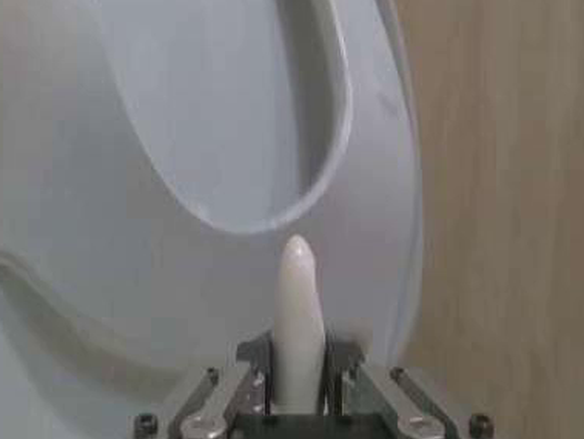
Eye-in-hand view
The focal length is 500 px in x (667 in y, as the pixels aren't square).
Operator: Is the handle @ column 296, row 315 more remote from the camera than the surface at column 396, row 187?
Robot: no
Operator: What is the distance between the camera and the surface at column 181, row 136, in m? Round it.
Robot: approximately 0.34 m
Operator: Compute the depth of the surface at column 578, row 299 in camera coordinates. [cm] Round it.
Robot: approximately 60 cm
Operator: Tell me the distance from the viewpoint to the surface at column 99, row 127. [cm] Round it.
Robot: approximately 25 cm
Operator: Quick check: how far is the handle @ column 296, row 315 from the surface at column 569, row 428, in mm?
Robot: approximately 524 mm
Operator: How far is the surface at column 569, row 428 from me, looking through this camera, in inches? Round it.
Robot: approximately 23 in
